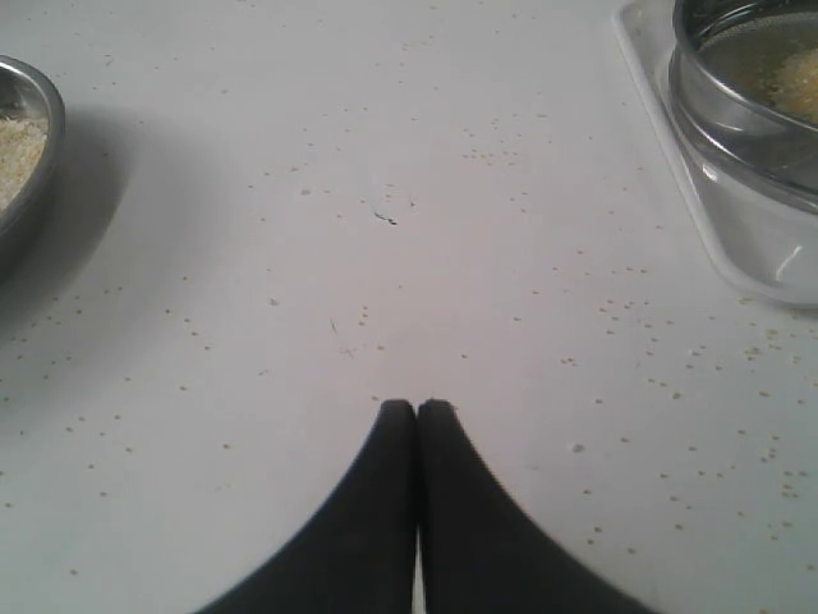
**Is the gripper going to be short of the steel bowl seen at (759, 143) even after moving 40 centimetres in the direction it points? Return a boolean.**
False

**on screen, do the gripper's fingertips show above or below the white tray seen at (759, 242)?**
Below

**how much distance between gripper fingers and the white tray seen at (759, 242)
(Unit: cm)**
24.6

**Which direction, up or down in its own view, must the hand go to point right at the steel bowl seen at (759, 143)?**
up

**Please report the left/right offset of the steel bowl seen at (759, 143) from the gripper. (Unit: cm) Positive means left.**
-16.7

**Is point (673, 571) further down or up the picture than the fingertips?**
Down

